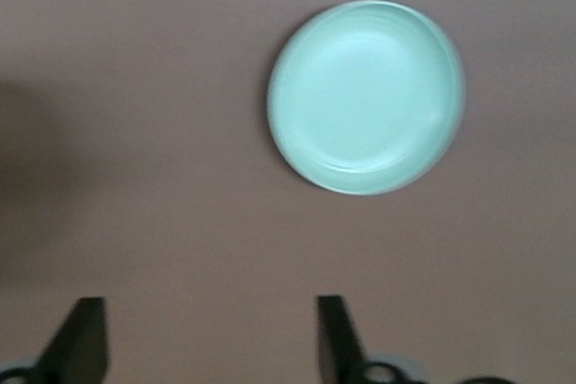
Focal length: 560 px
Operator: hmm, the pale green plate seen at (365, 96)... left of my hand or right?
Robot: right
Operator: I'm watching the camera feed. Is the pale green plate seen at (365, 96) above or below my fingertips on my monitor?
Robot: above
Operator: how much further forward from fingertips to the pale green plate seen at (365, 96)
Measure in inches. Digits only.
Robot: 16.9
